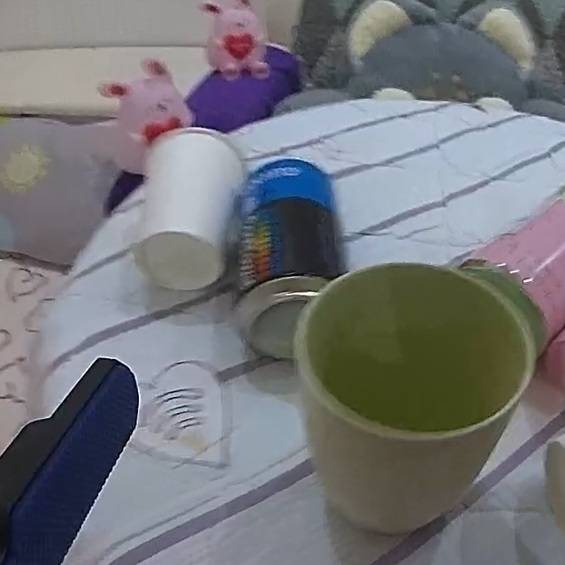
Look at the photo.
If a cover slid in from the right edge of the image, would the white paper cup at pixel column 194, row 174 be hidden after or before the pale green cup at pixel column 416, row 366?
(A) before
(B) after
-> (B) after
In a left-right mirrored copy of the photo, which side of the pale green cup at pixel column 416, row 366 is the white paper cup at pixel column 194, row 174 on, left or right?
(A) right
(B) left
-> (A) right
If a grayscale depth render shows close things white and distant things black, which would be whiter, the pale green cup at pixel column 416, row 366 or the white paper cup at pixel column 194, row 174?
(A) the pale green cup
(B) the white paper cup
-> (A) the pale green cup
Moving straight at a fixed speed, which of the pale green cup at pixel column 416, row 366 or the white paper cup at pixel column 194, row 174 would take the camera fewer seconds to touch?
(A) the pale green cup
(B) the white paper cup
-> (A) the pale green cup
